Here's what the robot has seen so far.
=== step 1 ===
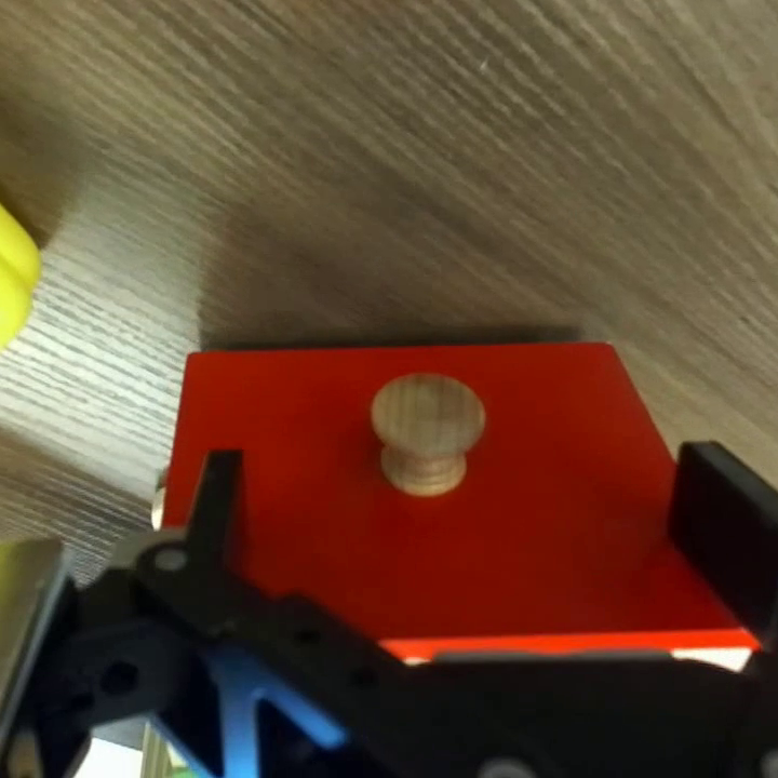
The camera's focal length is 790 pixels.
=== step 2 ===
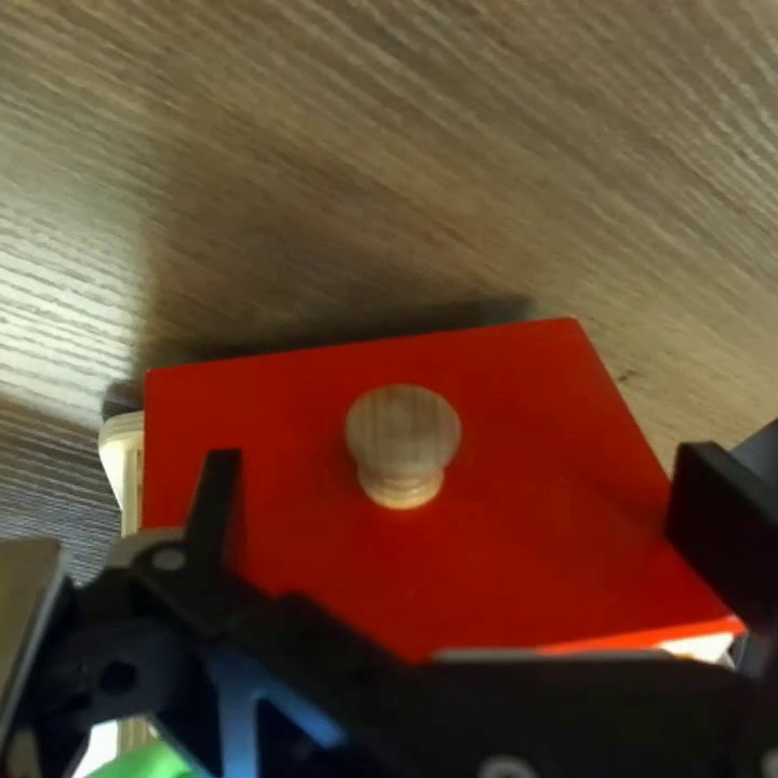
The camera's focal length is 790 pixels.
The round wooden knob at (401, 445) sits 16.6 centimetres from the camera.
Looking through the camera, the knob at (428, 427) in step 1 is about 16.6 centimetres away.
